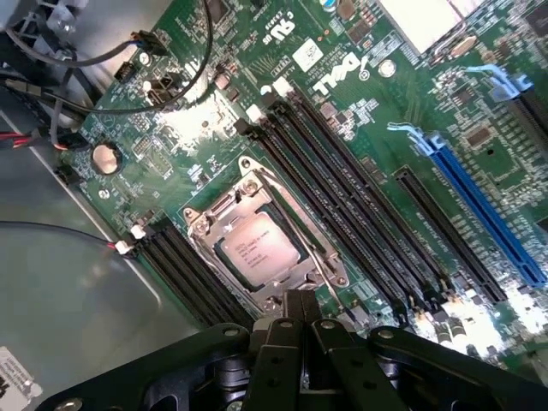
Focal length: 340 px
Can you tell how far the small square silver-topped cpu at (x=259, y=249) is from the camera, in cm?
21.6
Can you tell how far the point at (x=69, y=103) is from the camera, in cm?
20.3
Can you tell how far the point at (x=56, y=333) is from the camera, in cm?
18.9
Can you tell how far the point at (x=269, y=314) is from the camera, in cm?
23.3
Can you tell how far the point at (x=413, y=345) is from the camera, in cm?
9.7
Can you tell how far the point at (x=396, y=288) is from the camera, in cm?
20.3
